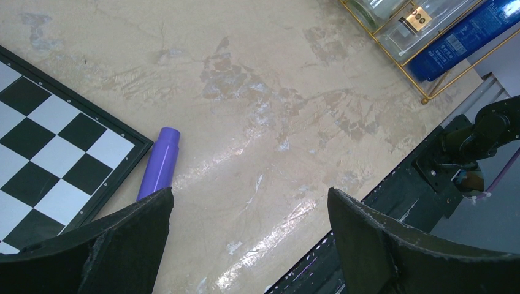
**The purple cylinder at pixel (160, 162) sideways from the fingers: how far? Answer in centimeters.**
left: 11.2

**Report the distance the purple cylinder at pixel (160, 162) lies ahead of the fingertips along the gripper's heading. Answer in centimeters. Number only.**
11.2

